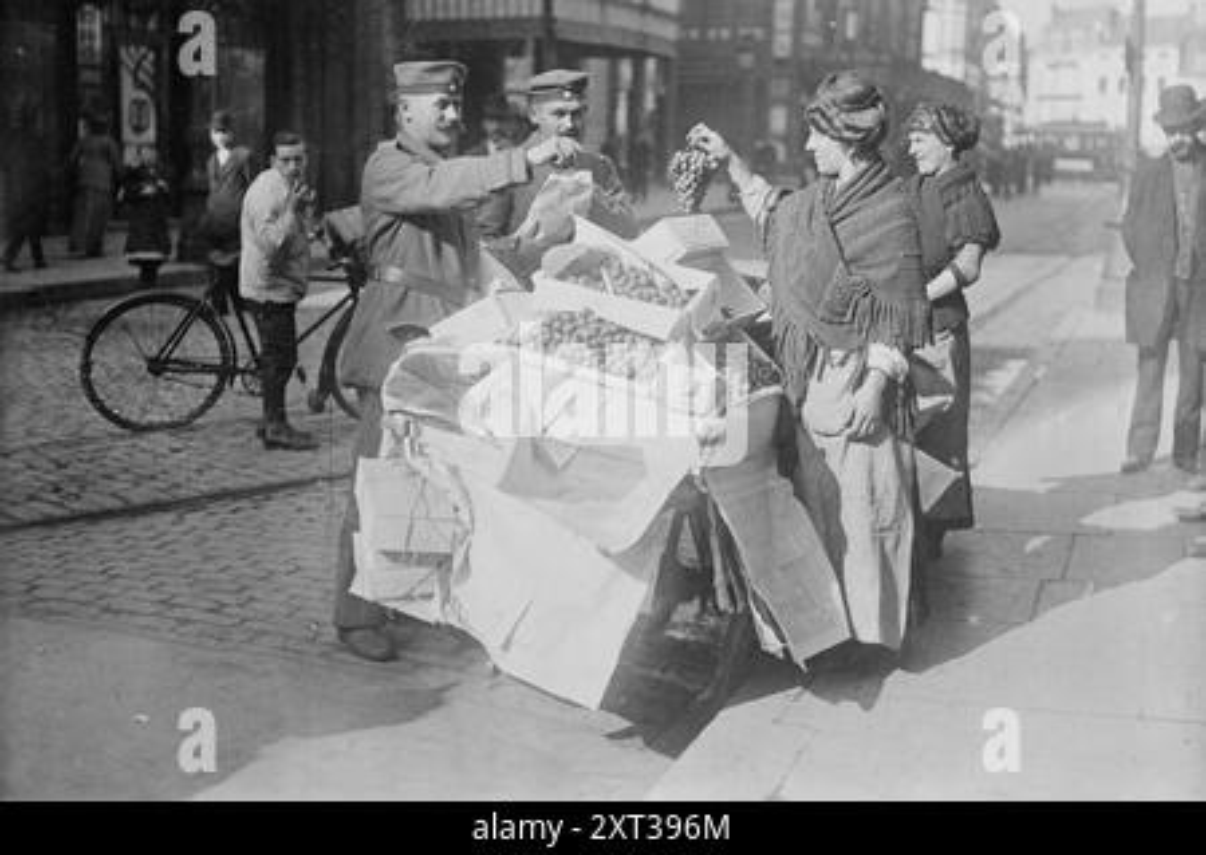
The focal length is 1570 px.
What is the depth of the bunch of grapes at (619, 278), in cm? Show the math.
Edge pixels: (566, 267), (688, 299)
Real size: about 36.8 cm
Size in pixels = sqrt((688 - 566)^2 + (299 - 267)^2) = 126 px
Depth = focal length * real size / size in pixels = 1570 * 36.8 / 126 = 458.5 cm
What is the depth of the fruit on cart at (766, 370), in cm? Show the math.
Edge pixels: (760, 348), (760, 389)
Real size: about 12.3 cm
Size in pixels = 389 - 348 = 41 px
Depth = focal length * real size / size in pixels = 1570 * 12.3 / 41 = 471.0 cm
